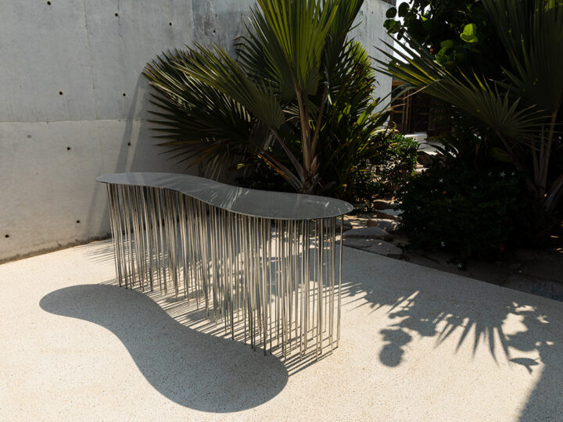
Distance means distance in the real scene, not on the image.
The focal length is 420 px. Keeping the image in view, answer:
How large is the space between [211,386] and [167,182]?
1.18 metres

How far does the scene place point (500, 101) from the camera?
2.51 meters

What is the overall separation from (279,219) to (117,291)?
5.39 feet

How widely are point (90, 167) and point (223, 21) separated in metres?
2.18

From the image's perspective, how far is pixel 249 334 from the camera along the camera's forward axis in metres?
2.33

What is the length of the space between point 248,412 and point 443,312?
4.57ft

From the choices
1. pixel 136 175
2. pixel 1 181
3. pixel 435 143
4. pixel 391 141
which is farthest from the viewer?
pixel 435 143

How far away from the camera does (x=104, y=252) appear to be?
3.65 metres

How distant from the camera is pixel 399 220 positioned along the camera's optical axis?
435cm

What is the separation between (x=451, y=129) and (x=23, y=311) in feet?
11.7

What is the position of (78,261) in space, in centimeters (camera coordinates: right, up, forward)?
(-165, -41, 343)

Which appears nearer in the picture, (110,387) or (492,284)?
(110,387)

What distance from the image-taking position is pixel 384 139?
472 cm

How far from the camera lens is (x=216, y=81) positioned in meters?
3.31

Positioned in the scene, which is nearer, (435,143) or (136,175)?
(136,175)

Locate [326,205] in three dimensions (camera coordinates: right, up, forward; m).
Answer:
(0.21, 0.03, 1.90)

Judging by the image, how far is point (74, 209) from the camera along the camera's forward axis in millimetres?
3770

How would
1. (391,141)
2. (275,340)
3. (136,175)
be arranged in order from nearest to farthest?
1. (275,340)
2. (136,175)
3. (391,141)

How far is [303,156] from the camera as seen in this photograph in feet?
13.8

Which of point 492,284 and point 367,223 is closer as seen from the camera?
point 492,284

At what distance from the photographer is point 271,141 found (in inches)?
199

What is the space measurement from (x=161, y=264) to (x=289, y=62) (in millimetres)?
1860

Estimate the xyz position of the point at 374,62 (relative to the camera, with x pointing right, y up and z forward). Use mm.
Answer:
(1634, 2588, 7223)
